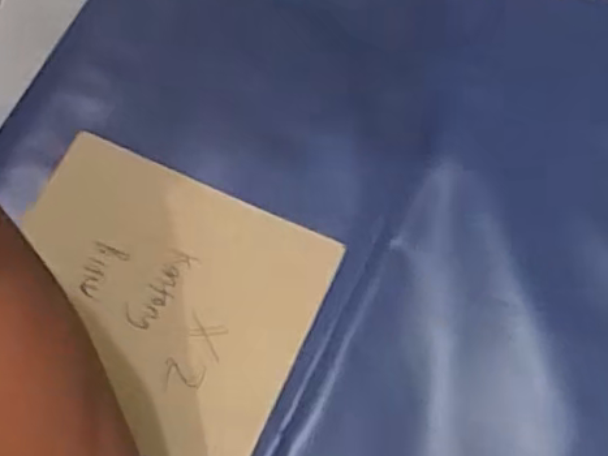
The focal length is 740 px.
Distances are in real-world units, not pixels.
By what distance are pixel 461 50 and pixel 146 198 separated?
0.789ft

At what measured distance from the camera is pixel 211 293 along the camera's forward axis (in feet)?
1.521

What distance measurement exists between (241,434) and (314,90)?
0.778 ft

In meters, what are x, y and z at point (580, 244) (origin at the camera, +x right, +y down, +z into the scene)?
(0.171, 0.010, 0.473)

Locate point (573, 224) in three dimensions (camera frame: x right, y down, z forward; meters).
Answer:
(0.168, -0.002, 0.475)

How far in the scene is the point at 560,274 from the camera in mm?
468

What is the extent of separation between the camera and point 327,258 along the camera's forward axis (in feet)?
1.552

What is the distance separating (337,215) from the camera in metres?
0.483

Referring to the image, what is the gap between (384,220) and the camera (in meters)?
0.480

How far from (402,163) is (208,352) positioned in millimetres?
178

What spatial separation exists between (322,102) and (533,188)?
151 millimetres

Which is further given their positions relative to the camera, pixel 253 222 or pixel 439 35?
pixel 439 35

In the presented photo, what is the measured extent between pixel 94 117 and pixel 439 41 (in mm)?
246

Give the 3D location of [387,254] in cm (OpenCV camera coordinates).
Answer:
(5.2, 1.7, 47.3)

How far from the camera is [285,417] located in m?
0.440

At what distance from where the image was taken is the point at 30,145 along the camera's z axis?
0.485 m

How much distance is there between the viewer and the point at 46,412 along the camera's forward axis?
30.1 cm

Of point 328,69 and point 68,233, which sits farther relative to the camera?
point 328,69

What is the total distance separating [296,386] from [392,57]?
0.240 m

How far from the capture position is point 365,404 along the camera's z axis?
0.442 m

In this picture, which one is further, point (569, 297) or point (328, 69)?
point (328, 69)
